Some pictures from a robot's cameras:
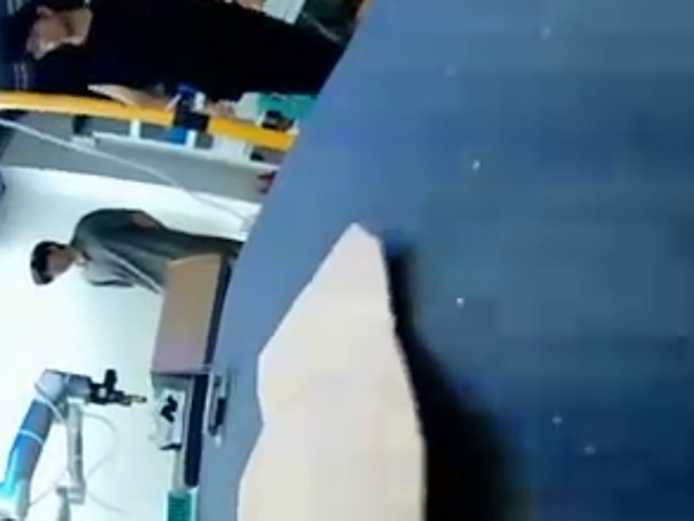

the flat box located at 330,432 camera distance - 0.2 meters.
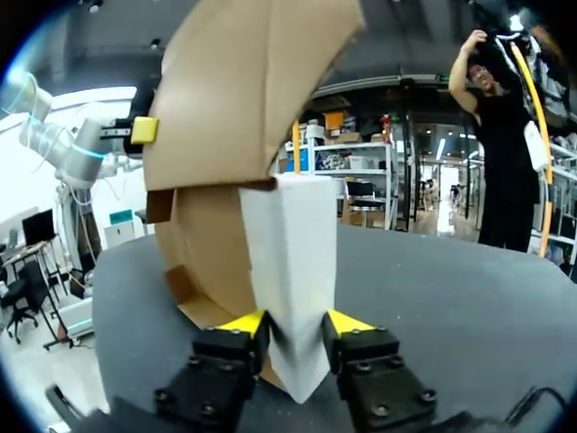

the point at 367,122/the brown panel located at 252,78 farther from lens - The point at 367,122.
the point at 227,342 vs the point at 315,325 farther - The point at 315,325.
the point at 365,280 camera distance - 0.3 meters.
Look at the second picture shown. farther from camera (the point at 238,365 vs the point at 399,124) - The point at 399,124.
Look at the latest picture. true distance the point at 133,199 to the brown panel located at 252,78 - 3.1 meters.
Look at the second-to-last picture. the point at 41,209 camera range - 3.3 meters.
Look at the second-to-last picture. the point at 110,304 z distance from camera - 3.2 meters.
